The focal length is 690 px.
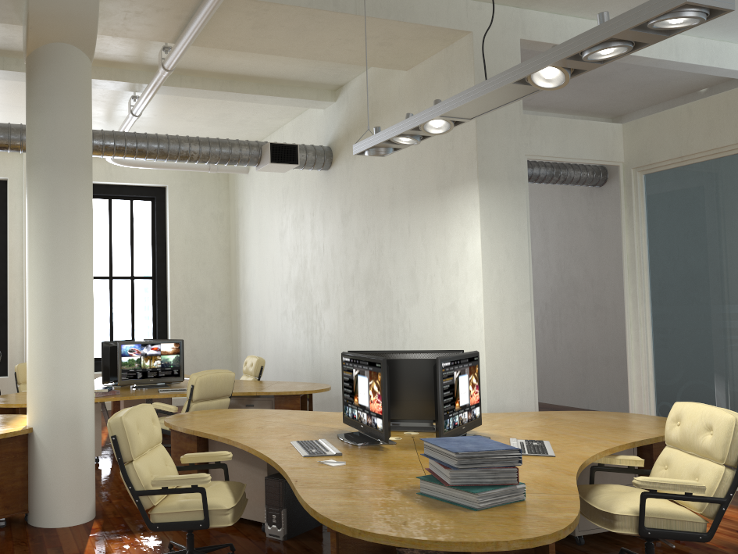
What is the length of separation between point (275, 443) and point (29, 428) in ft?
6.57

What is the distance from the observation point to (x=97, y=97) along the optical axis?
8502 millimetres

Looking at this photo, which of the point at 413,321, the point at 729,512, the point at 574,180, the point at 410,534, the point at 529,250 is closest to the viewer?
the point at 410,534

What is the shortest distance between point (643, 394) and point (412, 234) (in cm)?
269

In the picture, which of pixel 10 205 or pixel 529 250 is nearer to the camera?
pixel 529 250

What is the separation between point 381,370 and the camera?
13.9ft

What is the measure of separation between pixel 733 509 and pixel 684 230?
2.48m

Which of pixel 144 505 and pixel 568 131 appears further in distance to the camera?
pixel 568 131

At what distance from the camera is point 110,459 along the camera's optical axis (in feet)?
23.8

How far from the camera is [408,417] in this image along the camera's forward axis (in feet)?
16.4

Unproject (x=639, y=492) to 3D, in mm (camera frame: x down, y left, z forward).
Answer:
(1218, -1492, 4261)

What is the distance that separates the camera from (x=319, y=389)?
7670 millimetres

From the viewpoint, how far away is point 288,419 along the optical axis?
5.44 m

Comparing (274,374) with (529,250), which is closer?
(529,250)

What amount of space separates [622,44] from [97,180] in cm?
966

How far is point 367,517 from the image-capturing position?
281cm

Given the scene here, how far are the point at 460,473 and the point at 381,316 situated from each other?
4981mm

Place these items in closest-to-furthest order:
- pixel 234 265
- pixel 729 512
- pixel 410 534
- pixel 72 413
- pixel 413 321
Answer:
pixel 410 534, pixel 72 413, pixel 729 512, pixel 413 321, pixel 234 265

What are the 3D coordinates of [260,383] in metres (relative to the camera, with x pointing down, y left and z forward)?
(1.30, 1.32, 8.38)

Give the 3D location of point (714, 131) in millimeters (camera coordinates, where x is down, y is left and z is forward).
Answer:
(-1267, -2961, 6751)

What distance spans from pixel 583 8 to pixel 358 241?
3.30m

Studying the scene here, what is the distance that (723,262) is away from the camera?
6.77 metres

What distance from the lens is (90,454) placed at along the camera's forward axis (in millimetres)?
5073
